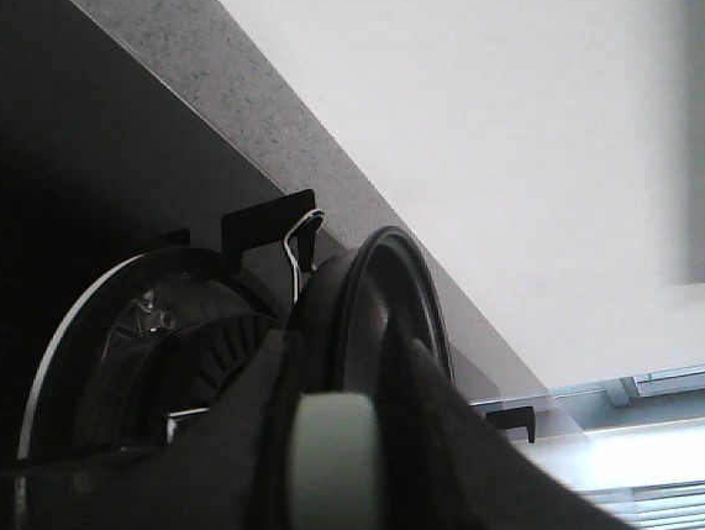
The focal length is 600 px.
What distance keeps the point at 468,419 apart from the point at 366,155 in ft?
1.460

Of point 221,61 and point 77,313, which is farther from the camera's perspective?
point 221,61

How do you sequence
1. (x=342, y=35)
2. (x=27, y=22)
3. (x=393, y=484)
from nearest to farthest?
1. (x=393, y=484)
2. (x=27, y=22)
3. (x=342, y=35)

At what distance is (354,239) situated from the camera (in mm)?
502

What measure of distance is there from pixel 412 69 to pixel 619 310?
56.2 centimetres

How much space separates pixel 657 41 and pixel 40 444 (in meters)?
0.423

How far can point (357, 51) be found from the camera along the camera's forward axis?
1.341 feet

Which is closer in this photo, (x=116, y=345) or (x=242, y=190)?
(x=116, y=345)

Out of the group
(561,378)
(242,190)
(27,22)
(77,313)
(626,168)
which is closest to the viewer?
(77,313)

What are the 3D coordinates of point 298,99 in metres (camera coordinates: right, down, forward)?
(-0.041, -0.125, 0.452)

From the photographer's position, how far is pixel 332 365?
16.3cm

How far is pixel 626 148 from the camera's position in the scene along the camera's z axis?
0.512 meters

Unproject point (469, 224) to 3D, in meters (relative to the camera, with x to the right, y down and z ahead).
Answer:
(0.121, -0.042, 0.622)

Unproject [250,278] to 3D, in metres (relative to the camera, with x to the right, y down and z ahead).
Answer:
(-0.053, 0.007, 0.312)

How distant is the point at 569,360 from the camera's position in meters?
1.040

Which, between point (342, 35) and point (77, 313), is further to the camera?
point (342, 35)

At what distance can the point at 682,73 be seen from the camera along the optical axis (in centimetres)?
43.2

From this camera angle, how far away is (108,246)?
24.8cm

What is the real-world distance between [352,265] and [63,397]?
10.1 centimetres

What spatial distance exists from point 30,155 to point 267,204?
0.318ft

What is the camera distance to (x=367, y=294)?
0.788 feet

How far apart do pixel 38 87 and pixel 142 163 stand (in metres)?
0.056

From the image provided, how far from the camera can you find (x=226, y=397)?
0.091 metres
